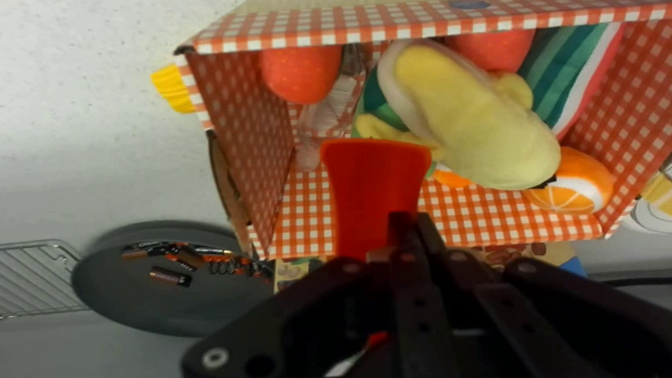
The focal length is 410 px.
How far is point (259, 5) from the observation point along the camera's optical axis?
0.738 feet

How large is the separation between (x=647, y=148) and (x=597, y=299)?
0.205m

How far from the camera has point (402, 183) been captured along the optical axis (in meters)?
0.174

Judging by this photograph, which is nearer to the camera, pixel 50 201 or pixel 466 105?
pixel 466 105

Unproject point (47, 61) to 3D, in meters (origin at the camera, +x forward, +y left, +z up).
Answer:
(0.286, 0.203, 0.090)

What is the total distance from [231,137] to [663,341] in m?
0.199

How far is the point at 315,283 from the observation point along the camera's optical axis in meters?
0.112

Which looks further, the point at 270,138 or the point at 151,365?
the point at 151,365

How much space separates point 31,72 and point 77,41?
0.051 m

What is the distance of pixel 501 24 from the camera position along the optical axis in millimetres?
176

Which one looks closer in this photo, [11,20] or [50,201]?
[11,20]

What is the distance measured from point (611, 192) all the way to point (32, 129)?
447 mm

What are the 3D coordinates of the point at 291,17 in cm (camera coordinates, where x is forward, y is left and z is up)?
(19.4, 2.1, 8.2)

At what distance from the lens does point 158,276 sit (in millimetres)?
483

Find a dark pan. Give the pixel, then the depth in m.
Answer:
(177, 288), 0.510 m

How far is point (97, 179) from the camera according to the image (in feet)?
1.253

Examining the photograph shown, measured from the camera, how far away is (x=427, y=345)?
0.271 ft

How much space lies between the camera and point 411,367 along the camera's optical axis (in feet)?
0.247
